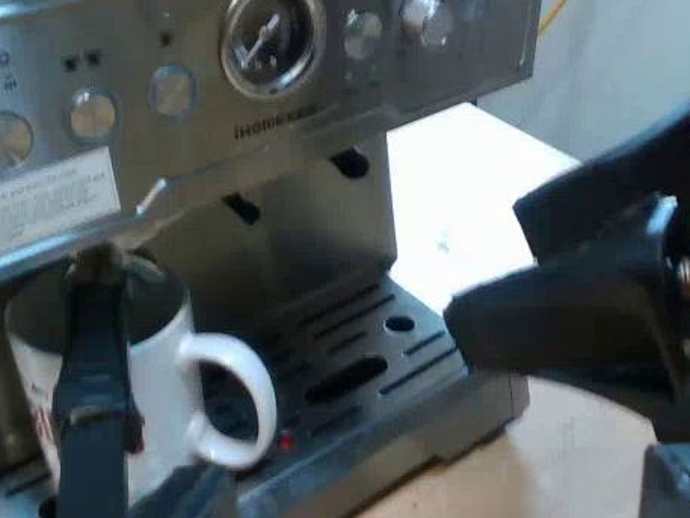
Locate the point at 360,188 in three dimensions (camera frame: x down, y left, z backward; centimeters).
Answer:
(-4.4, -0.9, -56.9)

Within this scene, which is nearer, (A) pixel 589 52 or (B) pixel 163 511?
(B) pixel 163 511

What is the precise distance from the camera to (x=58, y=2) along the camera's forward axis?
0.290 metres

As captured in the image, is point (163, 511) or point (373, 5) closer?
point (163, 511)

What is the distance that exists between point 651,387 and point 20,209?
0.209 m

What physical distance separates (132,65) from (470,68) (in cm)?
16.7

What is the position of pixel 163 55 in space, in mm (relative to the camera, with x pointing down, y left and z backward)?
(-68, 60, -319)

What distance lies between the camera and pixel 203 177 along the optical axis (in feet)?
1.157

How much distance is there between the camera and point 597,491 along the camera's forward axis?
526 mm

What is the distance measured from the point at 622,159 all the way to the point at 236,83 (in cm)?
14.9

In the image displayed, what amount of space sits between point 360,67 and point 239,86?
5.8 cm

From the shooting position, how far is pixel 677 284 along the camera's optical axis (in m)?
0.194

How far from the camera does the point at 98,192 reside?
326mm

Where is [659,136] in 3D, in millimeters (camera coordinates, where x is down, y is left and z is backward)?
(-34, -86, -249)

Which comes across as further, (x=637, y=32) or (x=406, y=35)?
(x=637, y=32)

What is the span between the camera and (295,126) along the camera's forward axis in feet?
1.217

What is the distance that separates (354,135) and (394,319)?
0.200 m

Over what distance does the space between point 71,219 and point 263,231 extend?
8.36 inches

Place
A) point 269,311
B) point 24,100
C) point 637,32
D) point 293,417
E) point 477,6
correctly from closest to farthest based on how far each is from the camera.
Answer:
point 24,100
point 477,6
point 293,417
point 269,311
point 637,32

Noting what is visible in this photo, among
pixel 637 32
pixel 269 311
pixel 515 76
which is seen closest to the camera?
pixel 515 76

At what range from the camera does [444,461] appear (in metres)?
0.545

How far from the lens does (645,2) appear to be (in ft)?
4.719

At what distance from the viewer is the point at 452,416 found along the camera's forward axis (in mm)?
517
